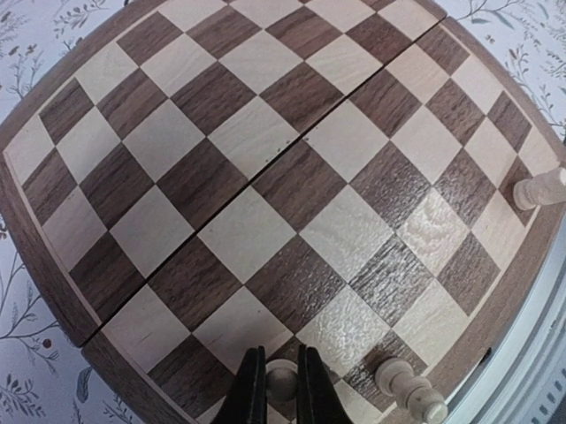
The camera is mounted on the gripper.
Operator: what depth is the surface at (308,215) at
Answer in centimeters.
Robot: 12.4 cm, roughly.
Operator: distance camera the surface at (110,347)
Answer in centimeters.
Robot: Maybe 11.1 cm.
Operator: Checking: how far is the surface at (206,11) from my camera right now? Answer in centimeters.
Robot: Looks like 14.1 cm.
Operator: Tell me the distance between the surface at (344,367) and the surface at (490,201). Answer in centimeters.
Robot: ~10.9 cm
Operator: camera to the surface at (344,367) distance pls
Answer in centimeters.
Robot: The surface at (344,367) sits about 11.5 cm away.
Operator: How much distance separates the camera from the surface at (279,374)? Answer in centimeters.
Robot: Around 9.5 cm.
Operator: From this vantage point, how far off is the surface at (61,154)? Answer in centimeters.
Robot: The surface at (61,154) sits about 12.5 cm away.
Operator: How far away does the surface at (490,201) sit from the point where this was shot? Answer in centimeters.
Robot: Around 12.9 cm.
